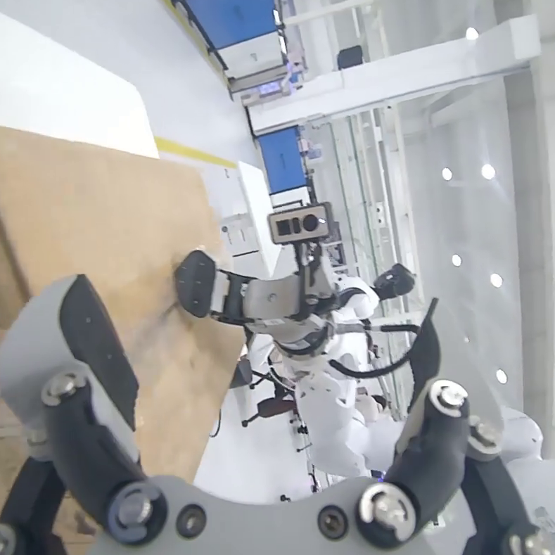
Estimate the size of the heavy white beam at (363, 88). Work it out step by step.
Actual size ≈ 386.9 cm
Edges: (251, 122), (539, 37)
Size in pixels = √((539 - 251)² + (122 - 37)²) = 300 px
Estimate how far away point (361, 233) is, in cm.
651.4
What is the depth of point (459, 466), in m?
0.066
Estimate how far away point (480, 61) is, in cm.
390.8
